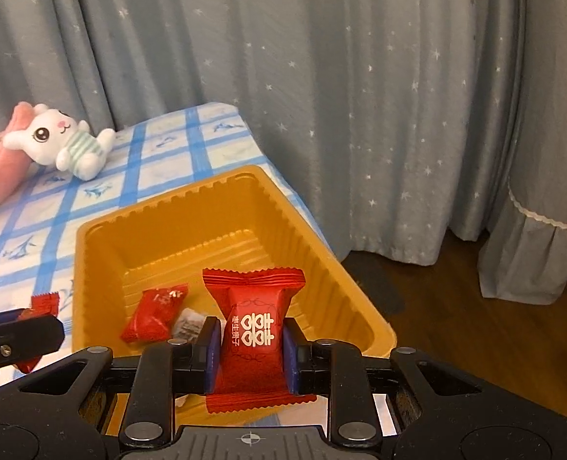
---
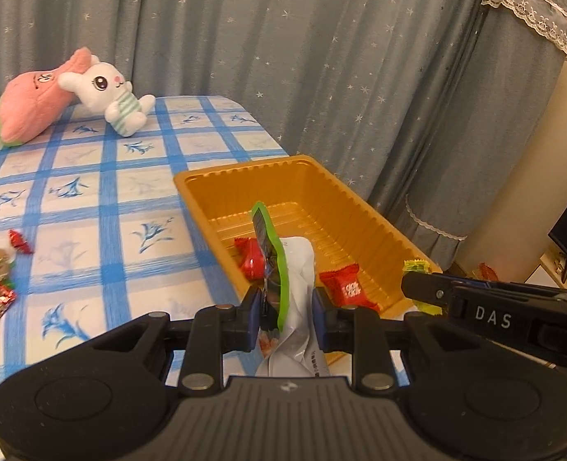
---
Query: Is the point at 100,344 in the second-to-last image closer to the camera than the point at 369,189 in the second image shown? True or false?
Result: True
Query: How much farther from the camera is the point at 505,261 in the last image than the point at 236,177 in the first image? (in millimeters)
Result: 852 mm
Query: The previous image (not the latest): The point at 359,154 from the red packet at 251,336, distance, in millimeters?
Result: 1048 mm
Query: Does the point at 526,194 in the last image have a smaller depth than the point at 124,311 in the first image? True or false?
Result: False
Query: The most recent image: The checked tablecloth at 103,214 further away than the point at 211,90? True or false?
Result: False
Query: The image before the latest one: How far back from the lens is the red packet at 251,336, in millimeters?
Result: 123 mm
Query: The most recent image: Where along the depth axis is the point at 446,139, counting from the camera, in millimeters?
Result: 1065 mm
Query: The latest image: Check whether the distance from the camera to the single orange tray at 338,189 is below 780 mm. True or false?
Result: True
